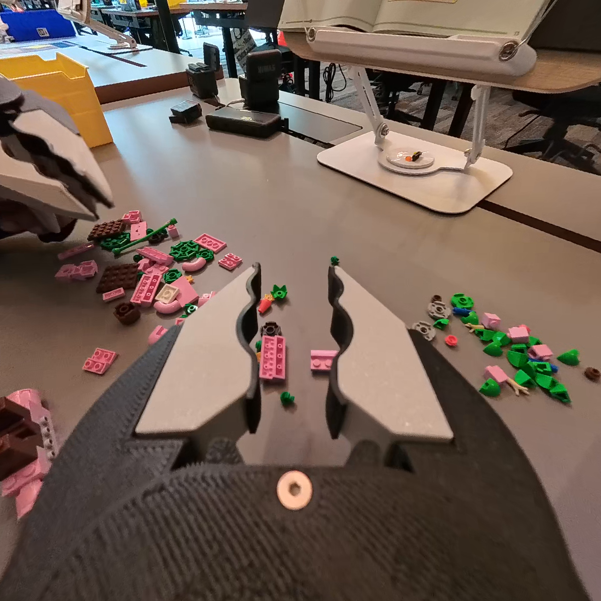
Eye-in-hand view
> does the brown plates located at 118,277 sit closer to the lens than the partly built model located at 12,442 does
no
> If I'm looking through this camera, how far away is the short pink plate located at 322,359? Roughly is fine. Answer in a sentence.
The camera is separated from the short pink plate located at 322,359 by 194 mm.
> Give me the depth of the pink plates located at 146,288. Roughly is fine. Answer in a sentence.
Seen from the camera, the pink plates located at 146,288 lies at a depth of 239 mm.
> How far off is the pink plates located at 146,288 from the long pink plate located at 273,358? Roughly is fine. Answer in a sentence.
Going straight from the long pink plate located at 273,358 to the pink plates located at 146,288 covers 130 mm.
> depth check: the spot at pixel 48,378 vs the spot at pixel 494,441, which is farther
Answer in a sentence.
Comparing the spot at pixel 494,441 and the spot at pixel 48,378, the more distant object is the spot at pixel 48,378.
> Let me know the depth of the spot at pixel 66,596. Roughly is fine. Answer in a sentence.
The distance between the lens and the spot at pixel 66,596 is 40 mm.
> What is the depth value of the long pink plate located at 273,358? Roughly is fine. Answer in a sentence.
The long pink plate located at 273,358 sits 195 mm from the camera.
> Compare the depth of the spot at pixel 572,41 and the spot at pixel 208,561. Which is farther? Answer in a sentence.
Of the spot at pixel 572,41 and the spot at pixel 208,561, the one sitting further away is the spot at pixel 572,41.
